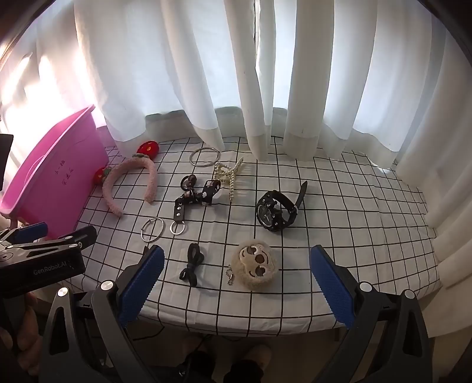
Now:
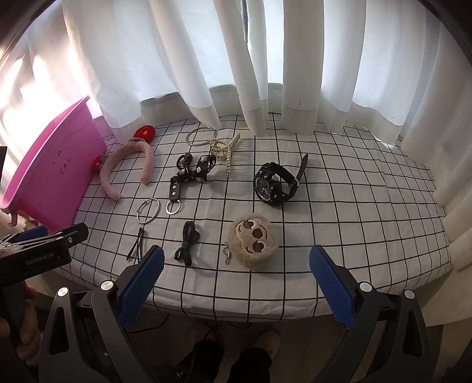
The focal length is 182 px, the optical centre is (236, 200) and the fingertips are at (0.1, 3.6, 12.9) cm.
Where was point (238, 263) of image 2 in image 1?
[240, 284]
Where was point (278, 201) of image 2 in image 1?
[279, 227]
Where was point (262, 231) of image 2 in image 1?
[264, 256]
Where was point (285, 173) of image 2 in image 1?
[285, 200]
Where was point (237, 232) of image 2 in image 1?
[241, 257]
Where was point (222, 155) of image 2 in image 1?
[226, 179]
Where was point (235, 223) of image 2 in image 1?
[239, 248]
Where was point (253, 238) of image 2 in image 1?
[256, 263]
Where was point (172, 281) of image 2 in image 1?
[177, 299]
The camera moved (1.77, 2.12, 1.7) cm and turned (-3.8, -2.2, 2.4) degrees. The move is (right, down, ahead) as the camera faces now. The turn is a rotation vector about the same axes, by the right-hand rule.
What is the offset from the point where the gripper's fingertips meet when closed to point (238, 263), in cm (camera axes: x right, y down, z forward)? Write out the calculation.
Same point in image 1: (240, 284)
Lens distortion: small
Without the rotation = (240, 284) rotated by (3.8, 2.2, -2.4) degrees = (250, 270)
Parallax in x = 250 - 238 = 12 px
Pixels from centre = 250 - 236 = 14 px
Depth = (focal length * move right - pixels from centre * move ahead) / parallax = (182 * 1.77 - 14 * 1.7) / 12 = (322.14 - 23.8) / 12 = 298.34 / 12 = 24.9 cm
Right of the camera: about 0.2 cm
Down from the camera: about 8.9 cm
Offset = (right, down, depth) - fingertips = (0.2, 8.9, 24.9) - (0.1, 3.6, 12.9) = (0.1, 5.3, 12.0) cm
If I closed now, would that point be between the fingertips? no
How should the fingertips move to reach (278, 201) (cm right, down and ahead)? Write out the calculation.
Same point in image 1: (279, 227)
Lens distortion: too large to triangulate
Depth: about 26.5 cm
Right of the camera: about 6.2 cm
Down from the camera: about 0.0 cm
Offset = (right, down, depth) - fingertips = (6.2, 0.0, 26.5) - (0.1, 3.6, 12.9) = (6.1, -3.6, 13.6) cm
If I closed now, would that point be between the fingertips? no
